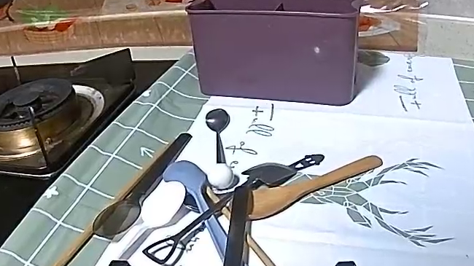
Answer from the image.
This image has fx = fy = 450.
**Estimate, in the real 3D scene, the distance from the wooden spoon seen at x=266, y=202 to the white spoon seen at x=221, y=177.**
47 millimeters

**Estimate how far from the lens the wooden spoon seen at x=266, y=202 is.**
356 millimeters

